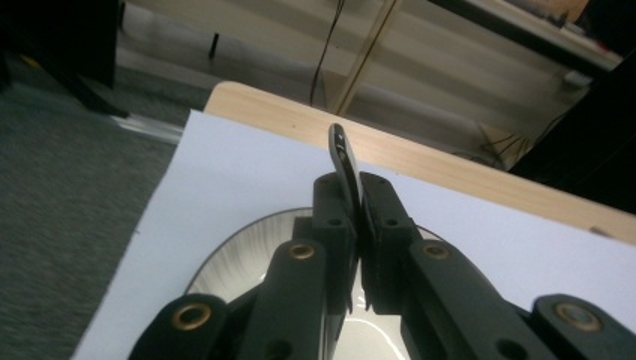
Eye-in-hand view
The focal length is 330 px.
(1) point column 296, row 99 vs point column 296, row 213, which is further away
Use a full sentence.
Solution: Looking at point column 296, row 99 and point column 296, row 213, the one further back is point column 296, row 99.
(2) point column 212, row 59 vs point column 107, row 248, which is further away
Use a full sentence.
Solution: Looking at point column 212, row 59 and point column 107, row 248, the one further back is point column 212, row 59.
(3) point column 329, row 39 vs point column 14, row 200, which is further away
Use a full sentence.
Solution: Looking at point column 329, row 39 and point column 14, row 200, the one further back is point column 329, row 39.
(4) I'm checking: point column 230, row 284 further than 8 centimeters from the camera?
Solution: Yes
